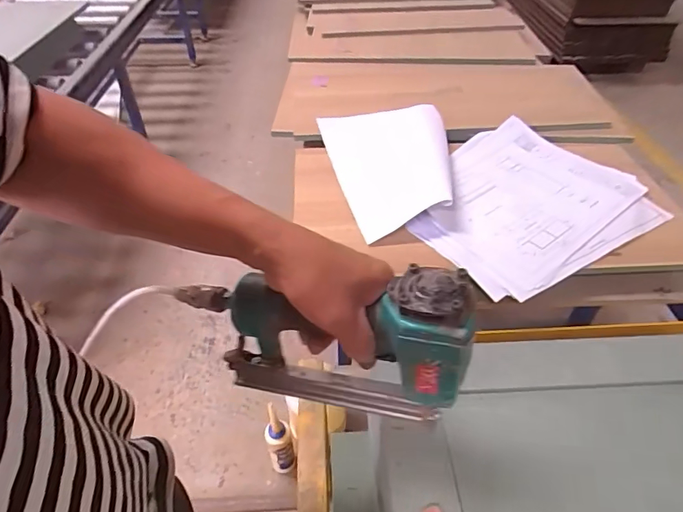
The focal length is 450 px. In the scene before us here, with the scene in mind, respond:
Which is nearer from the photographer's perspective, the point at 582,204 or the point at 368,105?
the point at 582,204

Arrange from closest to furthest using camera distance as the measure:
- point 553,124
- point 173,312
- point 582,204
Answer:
1. point 582,204
2. point 553,124
3. point 173,312

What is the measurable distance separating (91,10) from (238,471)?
2.147 metres

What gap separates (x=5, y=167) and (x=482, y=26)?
5.642 ft

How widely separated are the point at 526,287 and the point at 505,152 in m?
0.410

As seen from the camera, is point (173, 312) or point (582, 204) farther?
point (173, 312)

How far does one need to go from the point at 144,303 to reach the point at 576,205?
132.6 cm

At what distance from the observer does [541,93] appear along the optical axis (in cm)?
121.2

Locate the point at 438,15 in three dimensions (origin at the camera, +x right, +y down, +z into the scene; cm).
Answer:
(35.1, -86.7, 163.4)

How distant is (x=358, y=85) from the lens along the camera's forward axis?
1.243 metres

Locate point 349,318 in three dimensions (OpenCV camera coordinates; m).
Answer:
(0.006, 0.046, 0.331)

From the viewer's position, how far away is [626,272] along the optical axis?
0.803 m

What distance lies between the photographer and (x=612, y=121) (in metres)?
1.099

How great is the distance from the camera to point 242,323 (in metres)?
0.383

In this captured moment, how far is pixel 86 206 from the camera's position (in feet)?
1.031

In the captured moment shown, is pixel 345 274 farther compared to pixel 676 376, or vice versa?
pixel 676 376

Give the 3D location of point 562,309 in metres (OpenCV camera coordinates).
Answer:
(0.394, 0.095, 0.807)

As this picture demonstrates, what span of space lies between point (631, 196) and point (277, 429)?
0.917 meters

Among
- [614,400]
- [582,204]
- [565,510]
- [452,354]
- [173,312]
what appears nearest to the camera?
[452,354]

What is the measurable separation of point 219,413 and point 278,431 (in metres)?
0.303

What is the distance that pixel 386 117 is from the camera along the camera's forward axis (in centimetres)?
107.5

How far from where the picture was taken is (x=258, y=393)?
1.346 meters

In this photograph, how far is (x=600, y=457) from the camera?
45.9 centimetres
